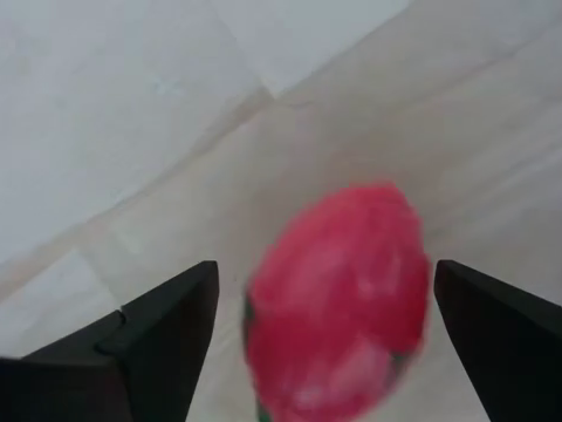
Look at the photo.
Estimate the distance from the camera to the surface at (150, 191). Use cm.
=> Approximately 13.3 centimetres.
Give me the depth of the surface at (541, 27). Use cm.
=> Approximately 10.0 centimetres.
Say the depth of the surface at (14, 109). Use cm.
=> Approximately 13.6 centimetres.
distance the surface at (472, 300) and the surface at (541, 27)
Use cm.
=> Approximately 7.7 centimetres.
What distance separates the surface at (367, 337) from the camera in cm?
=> Approximately 9.0 centimetres.
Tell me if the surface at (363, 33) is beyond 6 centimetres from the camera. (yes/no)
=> Yes.
